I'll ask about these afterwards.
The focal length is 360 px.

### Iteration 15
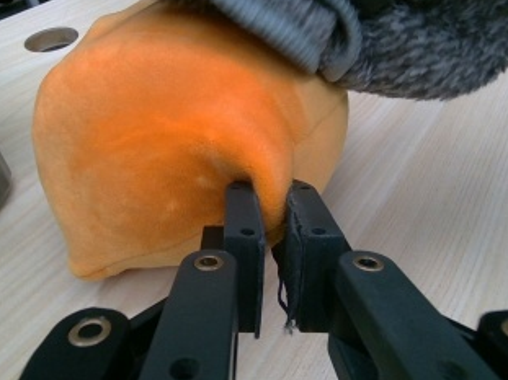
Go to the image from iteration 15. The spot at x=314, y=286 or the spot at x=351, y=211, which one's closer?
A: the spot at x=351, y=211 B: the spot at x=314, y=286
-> B: the spot at x=314, y=286

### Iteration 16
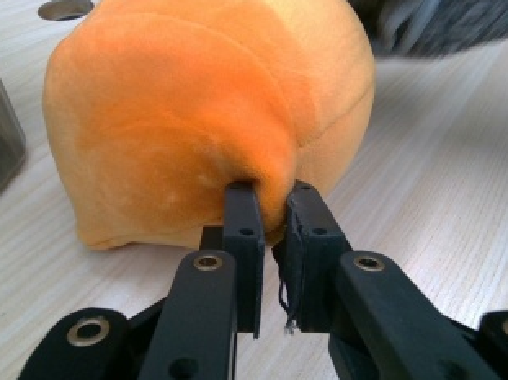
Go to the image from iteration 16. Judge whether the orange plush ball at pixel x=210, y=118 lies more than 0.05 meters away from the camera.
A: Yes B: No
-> A: Yes
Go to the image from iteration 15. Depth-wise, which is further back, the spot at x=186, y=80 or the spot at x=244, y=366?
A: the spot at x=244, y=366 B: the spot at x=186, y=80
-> A: the spot at x=244, y=366
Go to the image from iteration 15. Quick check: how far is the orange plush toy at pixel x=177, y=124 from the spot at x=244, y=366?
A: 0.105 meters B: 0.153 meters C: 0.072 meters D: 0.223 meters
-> A: 0.105 meters
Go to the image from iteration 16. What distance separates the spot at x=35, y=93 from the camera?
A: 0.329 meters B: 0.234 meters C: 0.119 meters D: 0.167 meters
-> B: 0.234 meters
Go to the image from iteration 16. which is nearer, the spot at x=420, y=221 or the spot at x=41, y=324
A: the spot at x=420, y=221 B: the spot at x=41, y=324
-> B: the spot at x=41, y=324
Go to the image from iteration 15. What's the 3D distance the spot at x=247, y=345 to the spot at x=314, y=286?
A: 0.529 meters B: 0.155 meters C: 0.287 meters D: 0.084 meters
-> D: 0.084 meters
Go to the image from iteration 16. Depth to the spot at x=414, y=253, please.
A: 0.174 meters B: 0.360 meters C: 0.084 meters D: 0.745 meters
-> A: 0.174 meters
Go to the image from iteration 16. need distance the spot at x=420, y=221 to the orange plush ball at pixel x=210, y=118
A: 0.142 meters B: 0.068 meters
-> A: 0.142 meters
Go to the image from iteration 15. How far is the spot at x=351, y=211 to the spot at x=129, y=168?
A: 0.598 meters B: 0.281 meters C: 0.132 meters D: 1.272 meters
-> C: 0.132 meters
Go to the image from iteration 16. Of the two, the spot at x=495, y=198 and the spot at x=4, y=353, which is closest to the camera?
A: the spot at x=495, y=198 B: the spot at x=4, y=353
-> B: the spot at x=4, y=353
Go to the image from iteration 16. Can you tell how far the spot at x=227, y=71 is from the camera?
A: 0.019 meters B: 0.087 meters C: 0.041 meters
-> B: 0.087 meters
